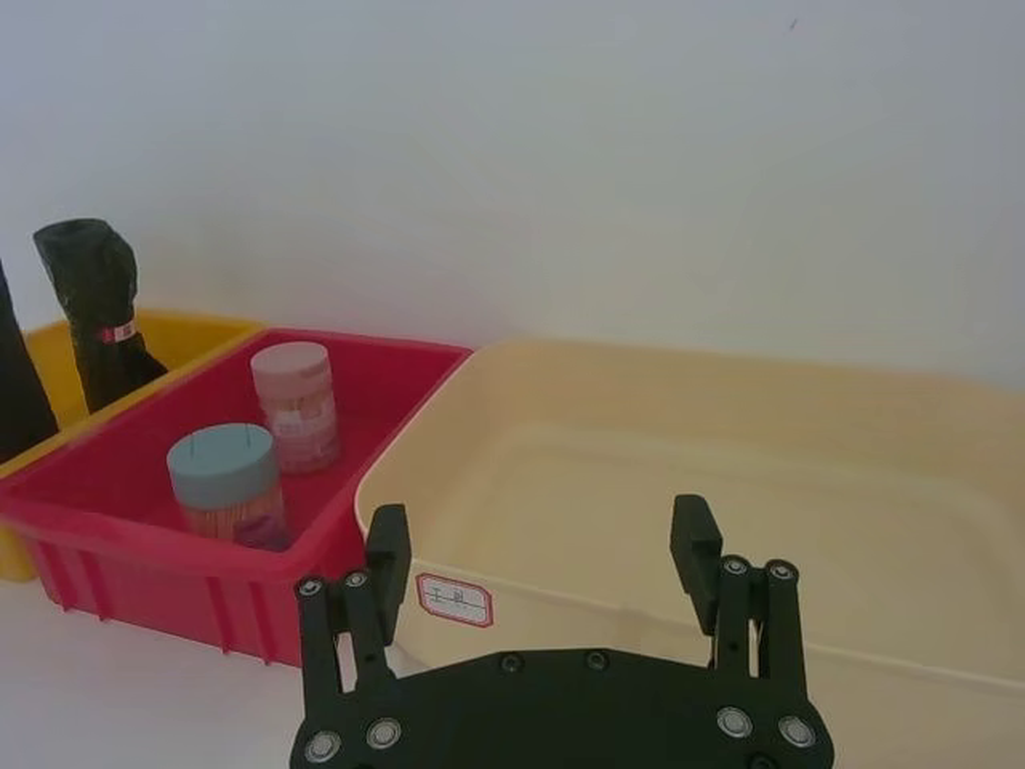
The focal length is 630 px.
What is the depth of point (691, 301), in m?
0.428
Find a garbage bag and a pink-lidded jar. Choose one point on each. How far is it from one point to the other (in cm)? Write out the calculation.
Garbage bag: pixel (90, 263), depth ~ 40.6 cm
Pink-lidded jar: pixel (293, 369), depth ~ 40.1 cm
Gap in the image plane ~ 15.2 cm
Depth gap = 40.6 - 40.1 = 0.5 cm
Straight-line distance = sqrt(gap in the image plane**2 + depth gap**2) = sqrt(15.2**2 + 0.5**2) = 15.2 cm
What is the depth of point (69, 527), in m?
0.281
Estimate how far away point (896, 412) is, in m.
0.409
